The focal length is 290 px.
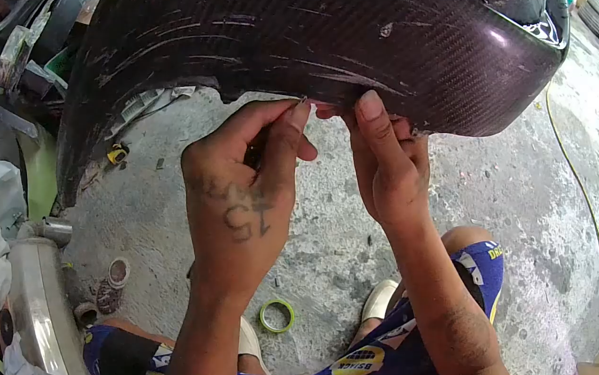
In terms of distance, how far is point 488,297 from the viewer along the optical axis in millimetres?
302

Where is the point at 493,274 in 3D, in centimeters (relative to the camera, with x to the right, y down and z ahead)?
(25.5, 10.9, 30.7)

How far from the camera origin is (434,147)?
0.945 meters

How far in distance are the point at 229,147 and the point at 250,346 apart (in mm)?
681

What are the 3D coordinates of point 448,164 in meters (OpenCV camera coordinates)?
(0.517, -0.089, 0.918)

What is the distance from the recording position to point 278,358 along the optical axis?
704 mm

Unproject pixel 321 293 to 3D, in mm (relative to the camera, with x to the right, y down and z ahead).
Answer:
(60, 293, 773)

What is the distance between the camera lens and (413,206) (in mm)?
216

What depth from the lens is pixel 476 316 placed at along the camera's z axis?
9.75 inches

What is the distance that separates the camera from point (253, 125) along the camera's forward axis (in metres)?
0.174

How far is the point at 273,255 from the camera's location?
17.4 centimetres

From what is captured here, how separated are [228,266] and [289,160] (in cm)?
7.4

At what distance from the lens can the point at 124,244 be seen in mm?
887

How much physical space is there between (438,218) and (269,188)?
82.0cm

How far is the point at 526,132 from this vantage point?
979 mm
